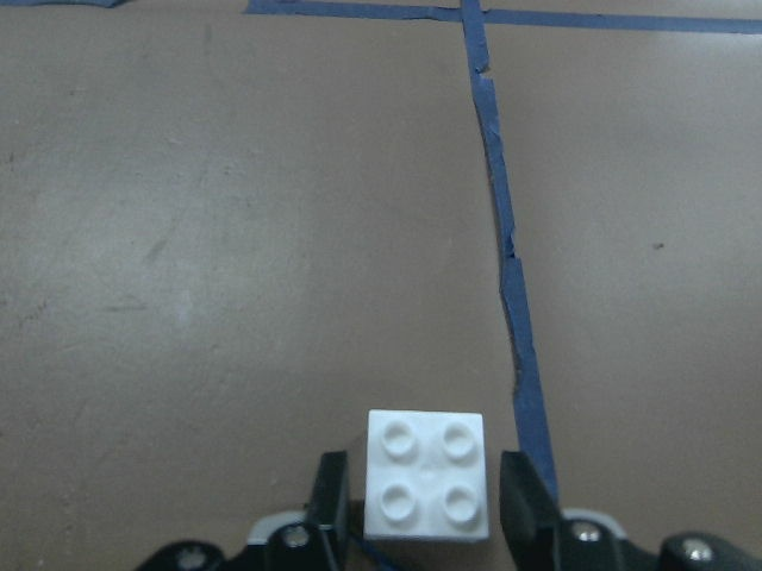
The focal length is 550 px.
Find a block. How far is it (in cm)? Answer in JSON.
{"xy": [426, 472], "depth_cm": 14.7}
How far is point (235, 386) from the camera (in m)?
0.17
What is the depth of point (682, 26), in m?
0.27
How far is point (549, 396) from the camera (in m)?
0.18
